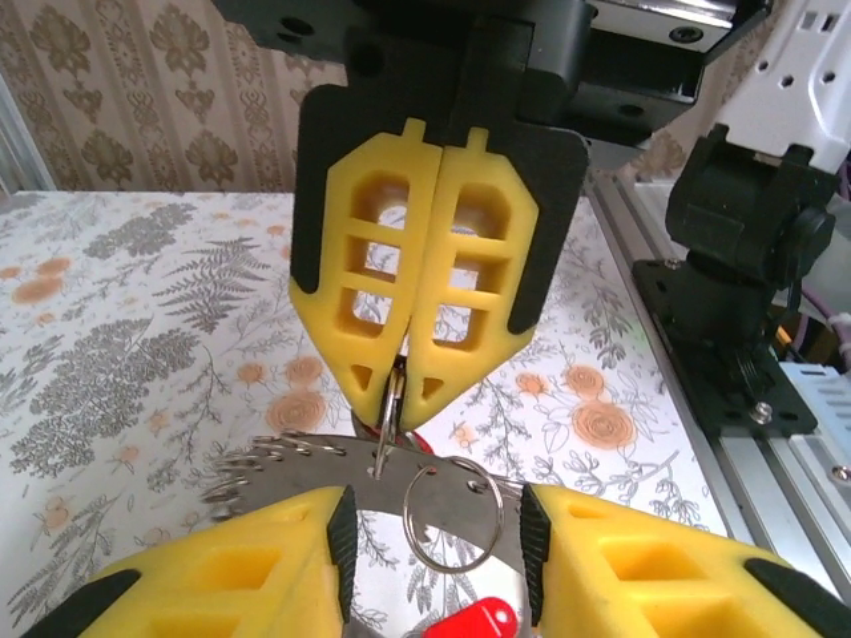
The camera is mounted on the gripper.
The sideways and vertical offset from the gripper's axis to the red key tag at <488, 618> is 24 mm to the right and 151 mm down.
